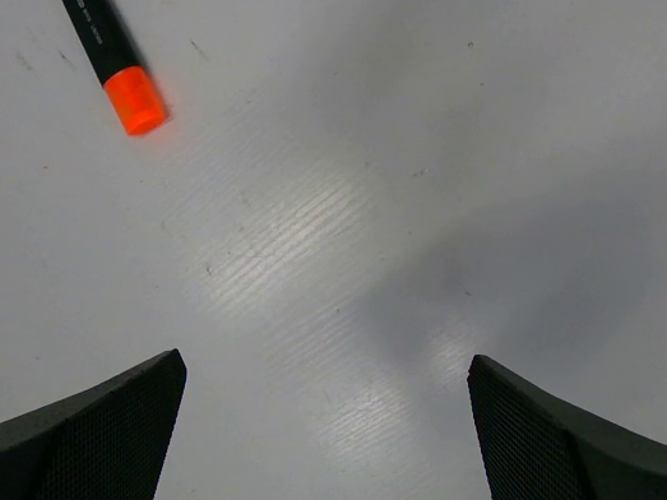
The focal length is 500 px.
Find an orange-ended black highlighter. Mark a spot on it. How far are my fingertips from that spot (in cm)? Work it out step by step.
Where the fingertips would meet: at (323, 361), depth ≈ 14.9 cm
Orange-ended black highlighter: at (116, 56), depth ≈ 29.2 cm
Forward = object depth - fingertip depth = 29.2 - 14.9 = 14.3 cm
Right of the fingertips ≈ -12.8 cm
Down from the fingertips ≈ -16.2 cm
Total distance = sqrt(forward^2 + right^2 + down^2) = sqrt(14.3^2 + (-12.8)^2 + (-16.2)^2) = 25.1 cm
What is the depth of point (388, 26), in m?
0.28
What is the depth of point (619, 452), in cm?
7.7
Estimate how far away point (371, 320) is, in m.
0.31
